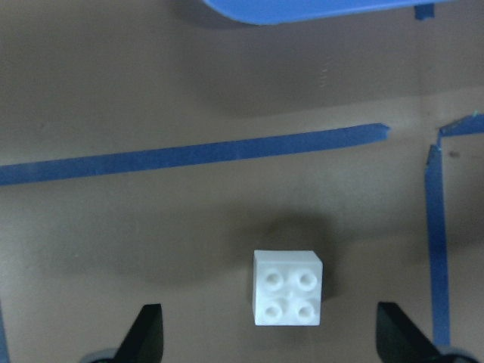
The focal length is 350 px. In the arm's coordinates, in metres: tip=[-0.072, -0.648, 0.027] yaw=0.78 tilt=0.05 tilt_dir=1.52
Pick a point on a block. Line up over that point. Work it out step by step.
Block: at (288, 276)
Spot straight below the gripper: (268, 298)
Error right in the picture ≈ 0.011 m
Error up in the picture ≈ 0.011 m
Picture right, in the arm's axes = (cos(yaw), sin(yaw)) = (cos(0.78), sin(0.78)) = (0.711, 0.703)
Picture up, in the arm's axes = (-sin(yaw), cos(yaw)) = (-0.703, 0.711)
Move = error right × picture right + error up × picture up = 0.011 × (0.711, 0.703) + 0.011 × (-0.703, 0.711) = (0.000, 0.016) m
Target = tip + move = (-0.072, -0.648) + (0.000, 0.016) = (-0.072, -0.632) m
Distance to move = √(0.000² + 0.016²) = 0.016 m
Lined up before the move (within 0.02 m)? 0.016 < 0.02, so yes
